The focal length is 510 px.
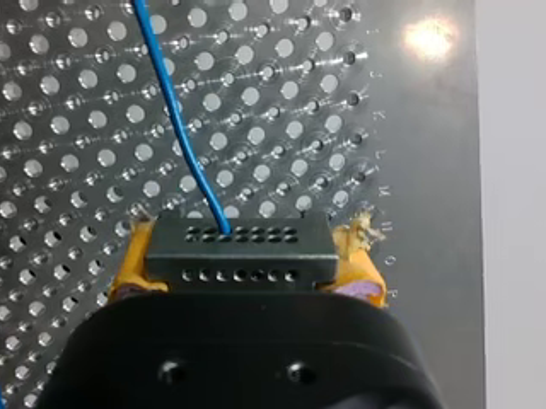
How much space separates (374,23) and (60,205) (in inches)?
7.43

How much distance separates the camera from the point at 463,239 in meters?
0.286

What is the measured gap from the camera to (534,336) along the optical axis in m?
0.315

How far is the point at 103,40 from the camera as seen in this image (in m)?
0.252

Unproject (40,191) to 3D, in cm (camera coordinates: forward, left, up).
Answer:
(27.1, 12.6, 0.7)

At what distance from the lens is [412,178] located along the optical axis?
27.6 cm

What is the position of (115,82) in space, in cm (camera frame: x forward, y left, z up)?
(25.7, 8.1, 6.2)

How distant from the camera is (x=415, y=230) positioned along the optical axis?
0.284 metres

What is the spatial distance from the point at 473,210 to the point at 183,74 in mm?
169

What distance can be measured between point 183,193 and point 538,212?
19.7 centimetres

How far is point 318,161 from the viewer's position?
10.70 inches

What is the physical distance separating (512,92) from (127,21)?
0.658ft

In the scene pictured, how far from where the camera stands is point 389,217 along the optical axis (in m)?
0.281

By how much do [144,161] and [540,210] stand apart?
21.9cm

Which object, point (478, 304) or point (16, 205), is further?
point (478, 304)

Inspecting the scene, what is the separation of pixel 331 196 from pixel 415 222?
48 mm

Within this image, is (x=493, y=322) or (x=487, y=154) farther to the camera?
(x=493, y=322)

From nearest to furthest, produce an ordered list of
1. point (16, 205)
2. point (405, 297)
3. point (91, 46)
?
point (91, 46), point (16, 205), point (405, 297)

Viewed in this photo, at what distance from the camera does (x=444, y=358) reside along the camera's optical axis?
306 mm

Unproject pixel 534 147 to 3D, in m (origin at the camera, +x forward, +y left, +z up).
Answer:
(0.285, -0.140, 0.030)

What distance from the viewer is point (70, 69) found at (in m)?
0.255

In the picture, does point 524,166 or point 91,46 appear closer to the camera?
point 91,46

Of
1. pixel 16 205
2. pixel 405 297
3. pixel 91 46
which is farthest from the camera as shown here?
pixel 405 297
